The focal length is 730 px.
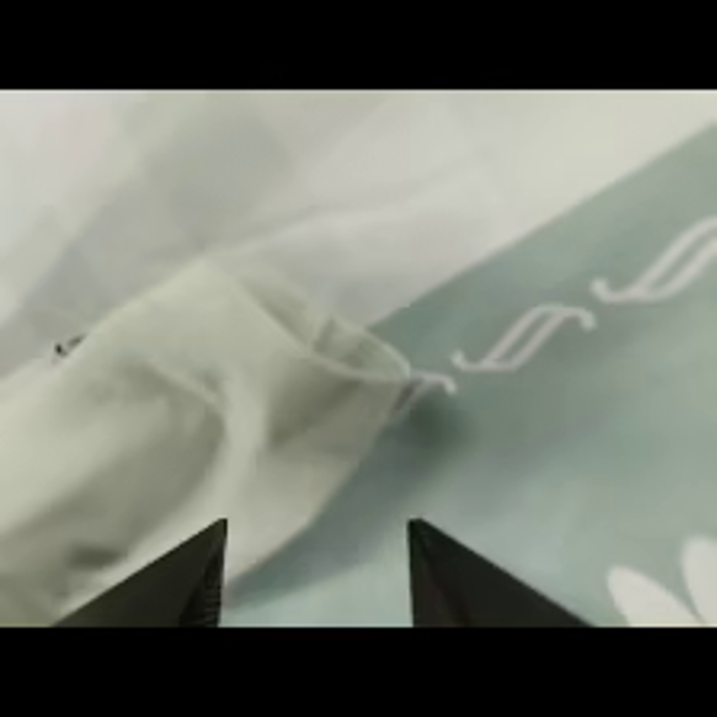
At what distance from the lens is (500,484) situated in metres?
0.187

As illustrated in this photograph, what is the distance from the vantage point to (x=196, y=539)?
0.176m

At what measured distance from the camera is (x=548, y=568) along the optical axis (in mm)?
181

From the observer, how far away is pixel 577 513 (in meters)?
0.174

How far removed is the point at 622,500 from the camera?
168 millimetres

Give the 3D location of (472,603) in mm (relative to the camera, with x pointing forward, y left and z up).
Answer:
(145, -32, -40)

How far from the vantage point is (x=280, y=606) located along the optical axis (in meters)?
0.247

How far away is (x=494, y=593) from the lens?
14.5 cm

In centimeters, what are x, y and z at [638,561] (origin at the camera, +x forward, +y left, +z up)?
(16.9, -7.5, -3.8)

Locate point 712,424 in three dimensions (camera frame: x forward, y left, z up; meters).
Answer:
(0.154, -0.084, -0.005)

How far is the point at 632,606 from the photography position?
0.565 ft

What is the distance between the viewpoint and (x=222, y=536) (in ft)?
0.594

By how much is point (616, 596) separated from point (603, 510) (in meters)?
0.021

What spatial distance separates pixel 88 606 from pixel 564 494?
111 mm
